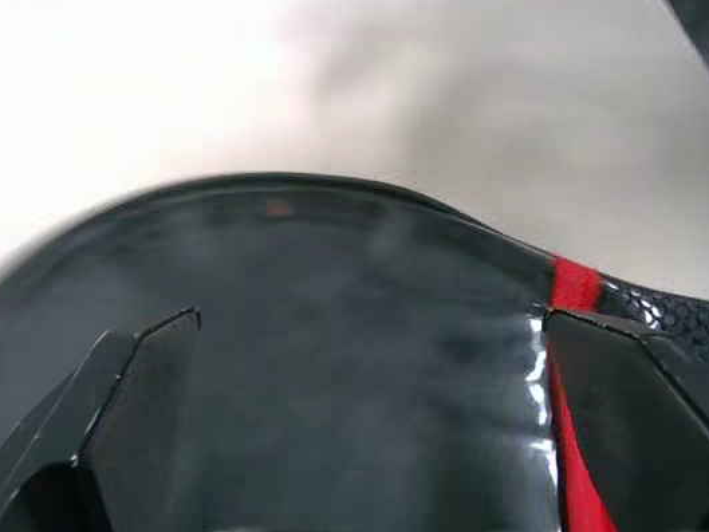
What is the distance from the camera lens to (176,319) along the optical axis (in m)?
0.092

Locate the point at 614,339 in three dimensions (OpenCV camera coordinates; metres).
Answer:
(0.040, 0.011, 0.082)

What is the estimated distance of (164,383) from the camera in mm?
81

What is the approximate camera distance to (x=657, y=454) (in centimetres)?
7.0

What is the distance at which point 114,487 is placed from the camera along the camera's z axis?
0.062 m

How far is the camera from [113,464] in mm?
62

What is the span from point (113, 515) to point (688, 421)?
7.1 cm

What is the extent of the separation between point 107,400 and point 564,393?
7.6 centimetres

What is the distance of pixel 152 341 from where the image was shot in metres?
0.078

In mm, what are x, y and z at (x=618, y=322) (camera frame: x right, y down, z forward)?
(44, 9, 88)

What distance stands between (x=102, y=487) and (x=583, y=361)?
7.5cm

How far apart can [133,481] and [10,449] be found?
0.052 feet

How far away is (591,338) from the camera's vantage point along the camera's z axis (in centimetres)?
8.9

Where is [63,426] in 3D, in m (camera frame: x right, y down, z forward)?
(-0.034, 0.019, 0.060)

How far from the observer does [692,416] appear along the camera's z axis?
66 millimetres

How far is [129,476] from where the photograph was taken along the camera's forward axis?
6.6 centimetres
